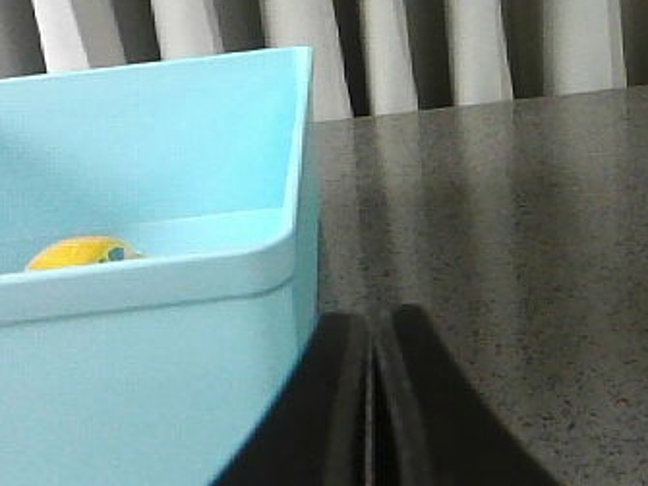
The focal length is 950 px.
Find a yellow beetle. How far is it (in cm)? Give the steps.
Pixel: (91, 248)
Edge pixels: (36, 255), (130, 246)
Span in pixels = √((130 − 36)² + (255 − 246)²) = 94 px
Real span ≈ 4.2 cm
Depth = focal length × real span ÷ span in pixels = 950 × 4.2 ÷ 94 = 42.4 cm
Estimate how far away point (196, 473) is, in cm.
28.9
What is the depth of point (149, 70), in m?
0.564
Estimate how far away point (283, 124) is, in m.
0.575
